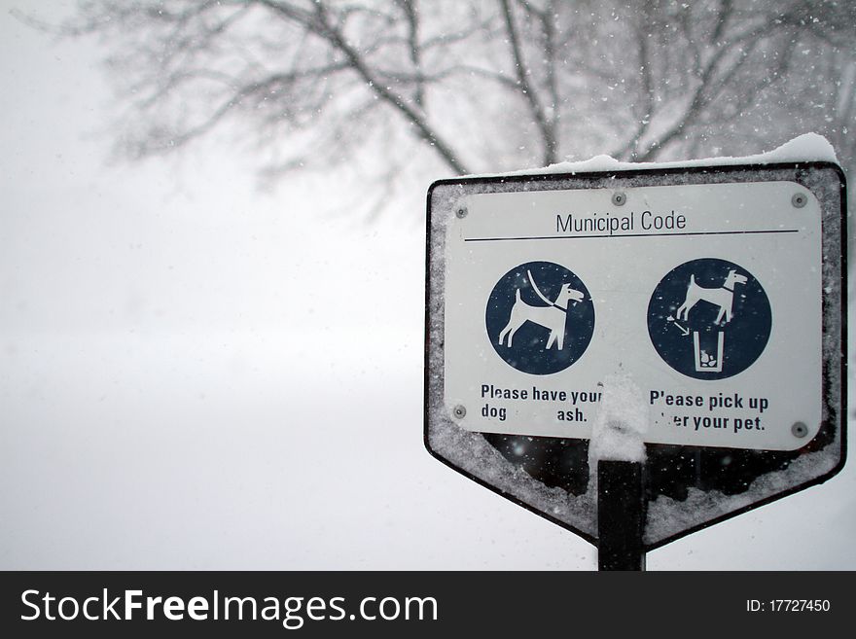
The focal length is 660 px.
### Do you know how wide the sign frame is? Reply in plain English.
Best guess: 36.5 cm.

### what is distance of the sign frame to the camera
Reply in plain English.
The camera is 58.9 cm from the sign frame.

